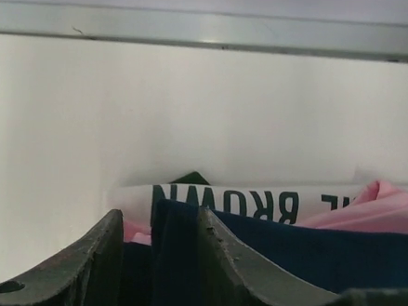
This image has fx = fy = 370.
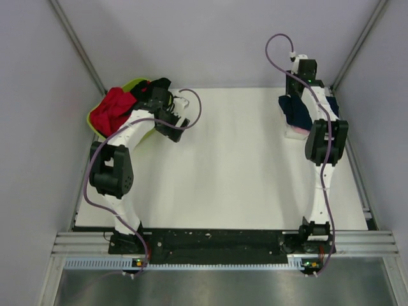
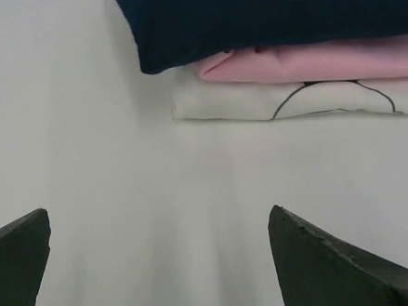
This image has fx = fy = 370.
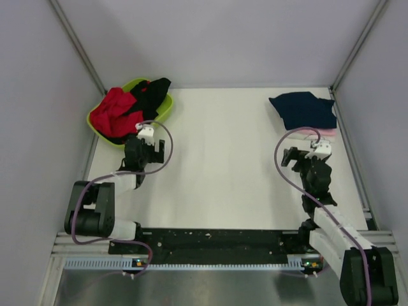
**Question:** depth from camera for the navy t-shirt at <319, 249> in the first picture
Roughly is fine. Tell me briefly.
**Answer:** I'd say 8 inches.

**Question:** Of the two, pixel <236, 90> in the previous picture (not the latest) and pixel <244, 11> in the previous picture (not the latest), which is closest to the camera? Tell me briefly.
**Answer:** Pixel <244, 11> in the previous picture (not the latest).

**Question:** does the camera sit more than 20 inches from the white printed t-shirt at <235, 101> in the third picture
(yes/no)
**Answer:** No

